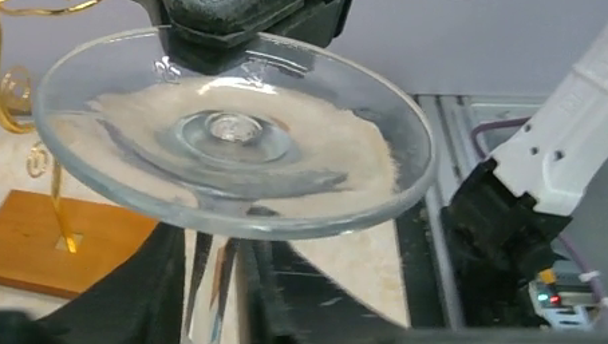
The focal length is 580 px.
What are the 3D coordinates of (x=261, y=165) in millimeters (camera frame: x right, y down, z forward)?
(-8, -1, 105)

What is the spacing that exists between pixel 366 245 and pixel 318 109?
0.553 m

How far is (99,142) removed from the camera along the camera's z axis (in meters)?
0.092

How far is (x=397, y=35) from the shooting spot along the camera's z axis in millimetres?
785

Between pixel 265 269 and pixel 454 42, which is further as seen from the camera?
pixel 454 42

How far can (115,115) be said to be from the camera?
0.101 meters

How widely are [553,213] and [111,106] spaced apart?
0.477 m

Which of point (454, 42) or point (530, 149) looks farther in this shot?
point (454, 42)

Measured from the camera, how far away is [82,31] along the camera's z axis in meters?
0.776

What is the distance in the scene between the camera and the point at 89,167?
0.277ft

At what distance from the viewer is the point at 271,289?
9.3 cm

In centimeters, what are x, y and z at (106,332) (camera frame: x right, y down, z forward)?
(-2.4, 2.0, 6.9)

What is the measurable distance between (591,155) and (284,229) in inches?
18.16

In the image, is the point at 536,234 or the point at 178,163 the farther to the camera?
the point at 536,234

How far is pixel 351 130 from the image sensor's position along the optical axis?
11.8cm

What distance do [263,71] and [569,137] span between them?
0.420m

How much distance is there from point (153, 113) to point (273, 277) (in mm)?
38

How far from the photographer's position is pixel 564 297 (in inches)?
24.31

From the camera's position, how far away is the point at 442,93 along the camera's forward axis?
85.5 cm

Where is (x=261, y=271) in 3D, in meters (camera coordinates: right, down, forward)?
(-0.008, 0.017, 0.102)

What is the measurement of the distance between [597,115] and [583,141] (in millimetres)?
22

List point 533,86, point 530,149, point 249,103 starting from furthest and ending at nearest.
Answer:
point 533,86
point 530,149
point 249,103

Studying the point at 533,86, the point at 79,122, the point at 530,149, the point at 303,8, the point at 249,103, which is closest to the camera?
the point at 79,122
